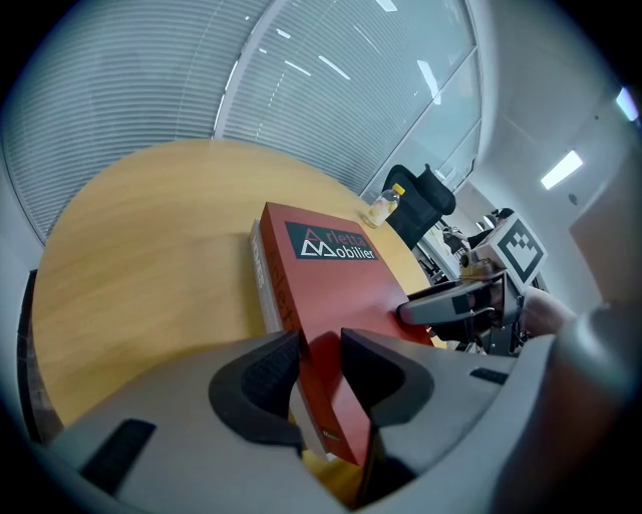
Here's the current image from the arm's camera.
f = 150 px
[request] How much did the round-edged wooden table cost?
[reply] I can't tell the table's price from a photo.
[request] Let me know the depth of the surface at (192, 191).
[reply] About 225 mm.
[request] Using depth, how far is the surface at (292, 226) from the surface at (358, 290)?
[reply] About 100 mm.
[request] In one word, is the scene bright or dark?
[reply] Bright
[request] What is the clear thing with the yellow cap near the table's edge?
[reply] A bottle
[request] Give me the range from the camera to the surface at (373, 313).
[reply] About 141 mm.
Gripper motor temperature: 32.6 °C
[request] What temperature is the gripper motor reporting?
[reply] The gripper motor is reporting 32.6 °C.
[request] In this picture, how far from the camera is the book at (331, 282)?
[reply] About 141 mm.
